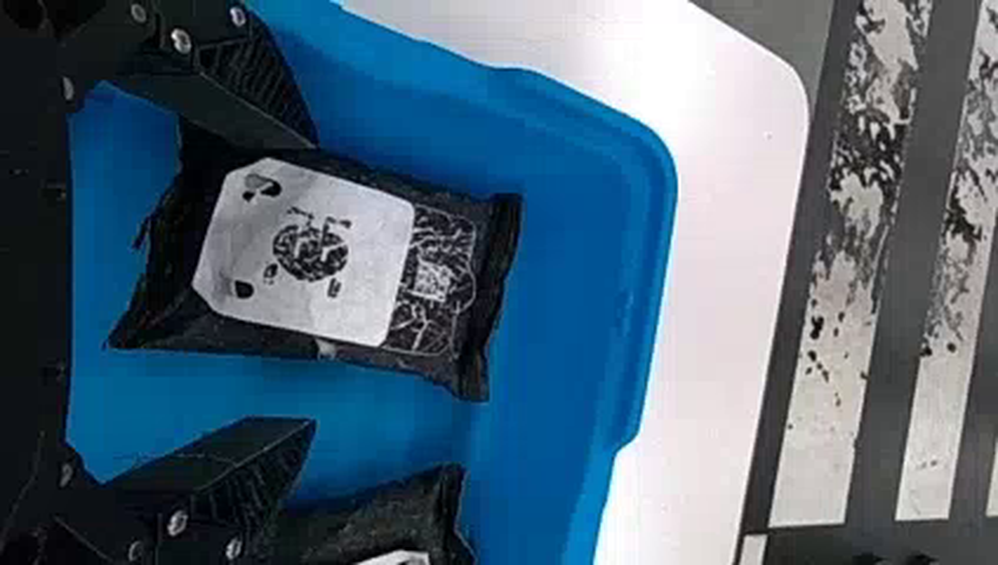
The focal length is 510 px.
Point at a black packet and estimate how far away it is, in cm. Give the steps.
Pixel: (441, 314)
Opposite edges: (143, 234), (499, 301)
Apparent size = √((499 − 143)² + (301 − 234)²) = 362 px
Real size ≈ 13.2 cm
Depth = focal length × real size / apparent size = 510 × 13.2 / 362 = 18.6 cm
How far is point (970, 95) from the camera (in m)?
1.942
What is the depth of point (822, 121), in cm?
155.5
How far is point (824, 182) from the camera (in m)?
1.575
